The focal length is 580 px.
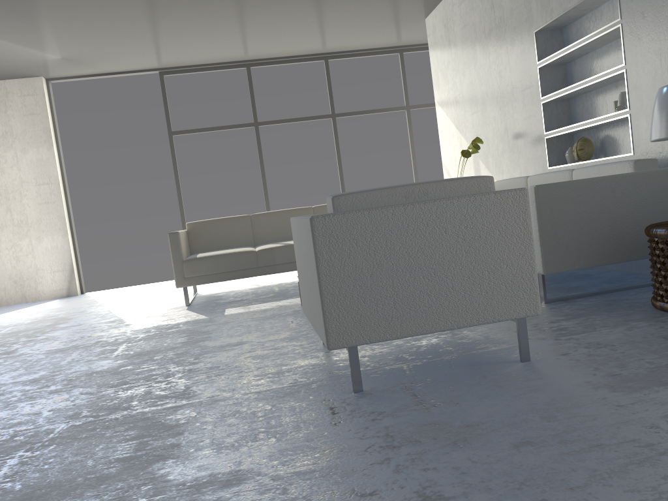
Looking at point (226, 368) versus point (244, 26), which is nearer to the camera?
point (226, 368)

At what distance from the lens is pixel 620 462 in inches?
48.0

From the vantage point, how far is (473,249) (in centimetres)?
192

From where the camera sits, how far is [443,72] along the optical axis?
5.96 meters

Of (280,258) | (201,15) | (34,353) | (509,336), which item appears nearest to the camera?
(509,336)

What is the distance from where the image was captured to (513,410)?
1.58 meters

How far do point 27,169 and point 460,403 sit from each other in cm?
631

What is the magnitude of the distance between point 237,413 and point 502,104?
3.80m

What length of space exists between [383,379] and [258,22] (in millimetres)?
4606

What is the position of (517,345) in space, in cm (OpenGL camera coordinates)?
(70, -36, -221)

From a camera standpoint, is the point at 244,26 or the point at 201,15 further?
the point at 244,26

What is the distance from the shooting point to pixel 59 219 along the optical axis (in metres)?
6.60

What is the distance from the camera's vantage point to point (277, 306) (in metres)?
3.91

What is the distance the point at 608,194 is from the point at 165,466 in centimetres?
239

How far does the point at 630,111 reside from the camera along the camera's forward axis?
327 centimetres

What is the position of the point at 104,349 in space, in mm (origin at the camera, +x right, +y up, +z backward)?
(-1274, -551, -3204)

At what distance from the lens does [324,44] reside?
6.71 meters

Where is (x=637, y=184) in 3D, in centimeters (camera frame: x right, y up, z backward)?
(151, 33, -287)

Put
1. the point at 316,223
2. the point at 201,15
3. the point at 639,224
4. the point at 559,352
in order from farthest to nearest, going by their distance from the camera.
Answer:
the point at 201,15 → the point at 639,224 → the point at 559,352 → the point at 316,223

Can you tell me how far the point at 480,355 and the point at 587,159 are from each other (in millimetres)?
2365

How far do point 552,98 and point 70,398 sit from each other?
3.50 metres

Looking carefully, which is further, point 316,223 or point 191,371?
point 191,371

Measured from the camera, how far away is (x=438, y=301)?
1.91 meters
